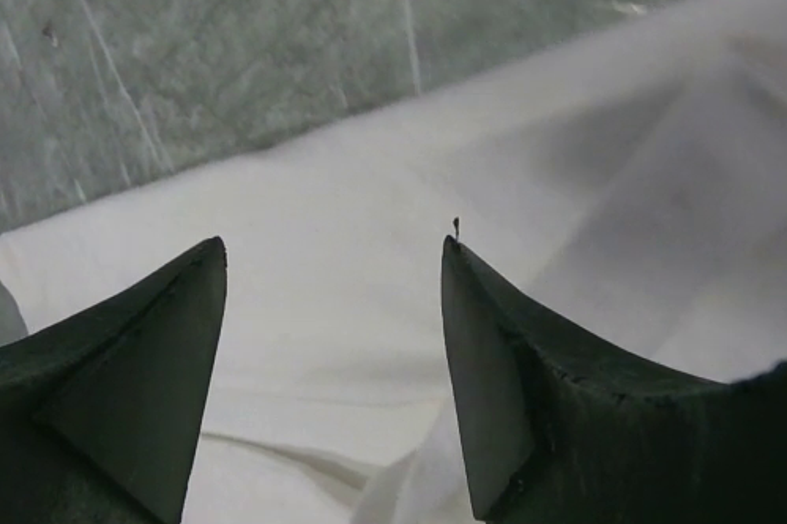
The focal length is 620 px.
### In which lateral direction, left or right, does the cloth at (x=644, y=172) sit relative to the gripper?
Right

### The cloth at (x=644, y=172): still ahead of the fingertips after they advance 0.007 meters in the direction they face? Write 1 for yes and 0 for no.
1

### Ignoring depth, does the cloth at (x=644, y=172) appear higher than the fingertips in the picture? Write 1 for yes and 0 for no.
1

